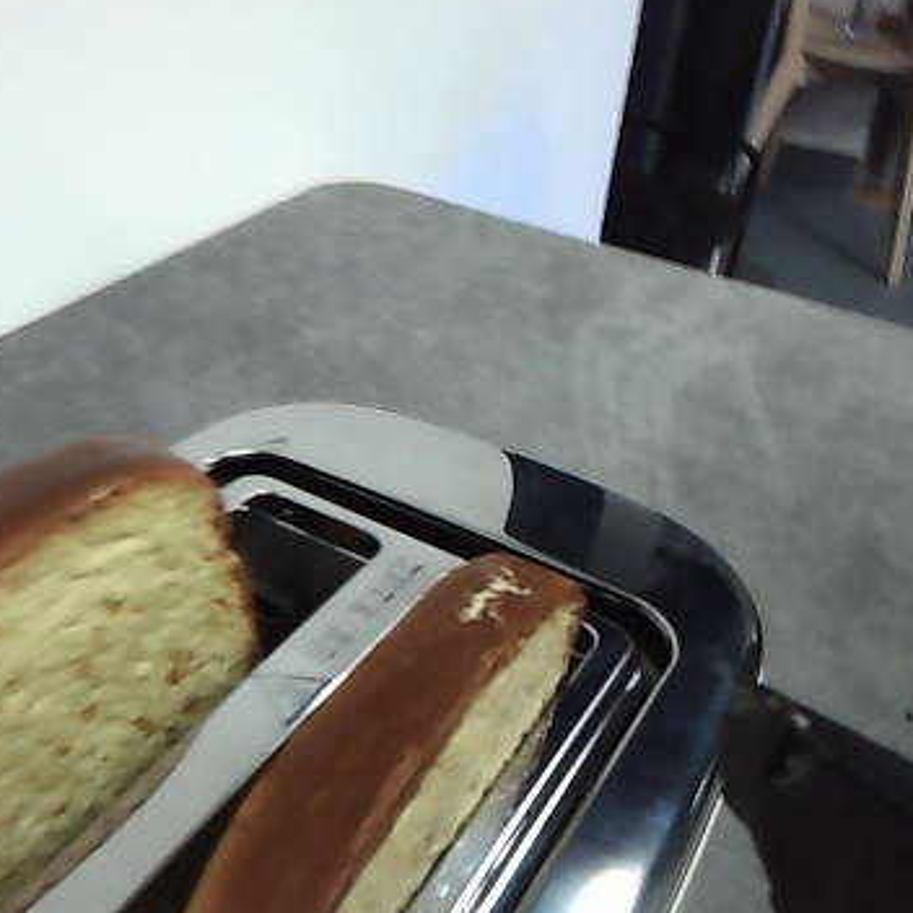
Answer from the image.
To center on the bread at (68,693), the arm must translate left.
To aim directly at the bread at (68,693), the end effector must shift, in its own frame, down.
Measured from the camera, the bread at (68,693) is 22 cm away.
